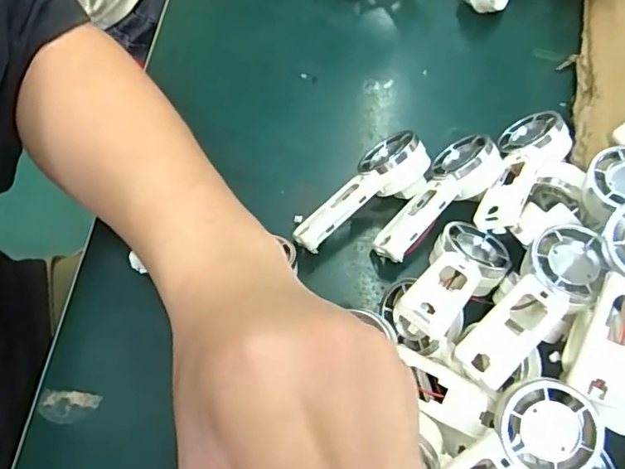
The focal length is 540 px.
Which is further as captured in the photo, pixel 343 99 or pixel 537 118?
pixel 343 99

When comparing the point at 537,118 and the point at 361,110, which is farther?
the point at 361,110

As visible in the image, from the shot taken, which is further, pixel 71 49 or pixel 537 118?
pixel 537 118

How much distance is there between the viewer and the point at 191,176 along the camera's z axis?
253 mm

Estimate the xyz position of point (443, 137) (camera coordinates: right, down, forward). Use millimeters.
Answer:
(87, -64, 361)

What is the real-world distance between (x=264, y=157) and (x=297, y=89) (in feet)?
0.211

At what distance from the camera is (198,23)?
1.365ft

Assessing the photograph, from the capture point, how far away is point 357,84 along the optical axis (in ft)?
1.265

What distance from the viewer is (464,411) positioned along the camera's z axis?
0.246 meters

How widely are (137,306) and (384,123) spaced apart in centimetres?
19.6

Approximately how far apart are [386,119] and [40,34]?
0.212 meters

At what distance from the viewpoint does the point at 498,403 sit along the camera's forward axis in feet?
0.789

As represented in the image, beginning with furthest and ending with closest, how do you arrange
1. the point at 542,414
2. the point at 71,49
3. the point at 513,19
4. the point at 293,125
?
the point at 513,19
the point at 293,125
the point at 71,49
the point at 542,414

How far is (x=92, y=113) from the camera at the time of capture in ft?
0.876

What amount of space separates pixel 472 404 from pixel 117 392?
17.6 centimetres

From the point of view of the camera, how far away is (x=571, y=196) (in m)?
0.296

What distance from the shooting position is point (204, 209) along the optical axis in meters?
0.239

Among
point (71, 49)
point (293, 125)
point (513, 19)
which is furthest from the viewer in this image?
point (513, 19)

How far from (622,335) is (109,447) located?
245 mm

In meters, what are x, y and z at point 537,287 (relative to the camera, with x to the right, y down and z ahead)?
(0.104, 0.024, 0.250)

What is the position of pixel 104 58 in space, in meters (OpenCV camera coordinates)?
(-0.114, -0.096, 0.297)

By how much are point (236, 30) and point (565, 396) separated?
334mm

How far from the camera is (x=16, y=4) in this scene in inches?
10.78
